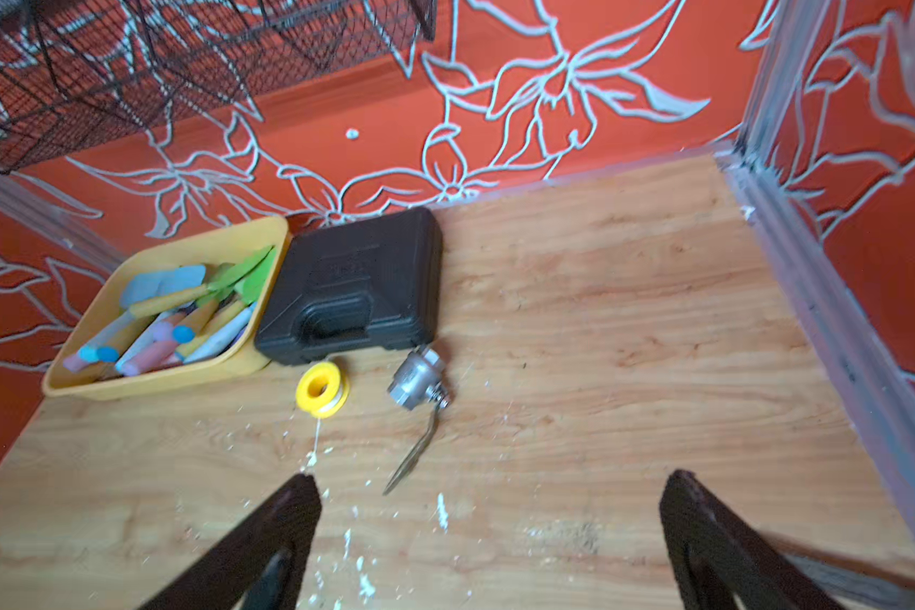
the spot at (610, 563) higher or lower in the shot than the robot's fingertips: lower
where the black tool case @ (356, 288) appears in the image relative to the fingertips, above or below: above
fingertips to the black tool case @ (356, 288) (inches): 16
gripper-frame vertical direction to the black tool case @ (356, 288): down
